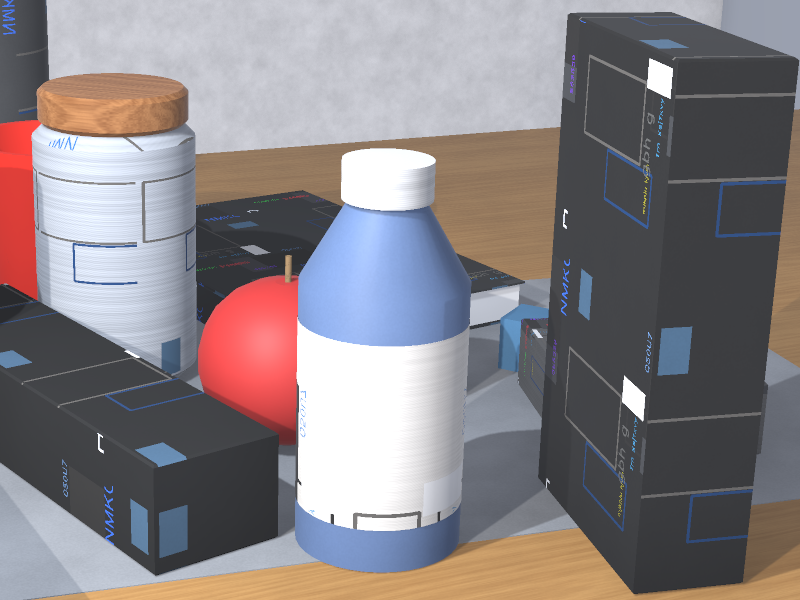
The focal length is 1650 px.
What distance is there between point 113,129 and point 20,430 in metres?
0.13

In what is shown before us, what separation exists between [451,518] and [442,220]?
425mm

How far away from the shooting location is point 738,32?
15.050 feet

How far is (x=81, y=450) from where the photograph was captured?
557 millimetres

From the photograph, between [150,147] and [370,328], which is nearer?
[370,328]

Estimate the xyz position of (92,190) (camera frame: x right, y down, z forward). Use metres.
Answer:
(-0.121, -0.043, 0.650)

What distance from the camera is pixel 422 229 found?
0.52 metres

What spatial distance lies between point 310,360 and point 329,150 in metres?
0.60

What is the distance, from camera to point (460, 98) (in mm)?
4390

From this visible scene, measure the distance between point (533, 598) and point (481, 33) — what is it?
154.21 inches

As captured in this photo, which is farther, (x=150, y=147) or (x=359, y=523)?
(x=150, y=147)

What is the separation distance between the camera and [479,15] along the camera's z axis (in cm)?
434.0

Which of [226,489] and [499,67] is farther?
[499,67]

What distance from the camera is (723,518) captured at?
530 mm

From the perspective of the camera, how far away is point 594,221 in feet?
1.79

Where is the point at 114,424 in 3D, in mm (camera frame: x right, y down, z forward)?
(-95, 42, 551)

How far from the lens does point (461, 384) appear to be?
538 mm

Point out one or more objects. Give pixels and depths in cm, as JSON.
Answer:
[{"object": "jar", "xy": [118, 211], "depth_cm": 65.4}, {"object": "box", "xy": [663, 290], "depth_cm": 49.9}]
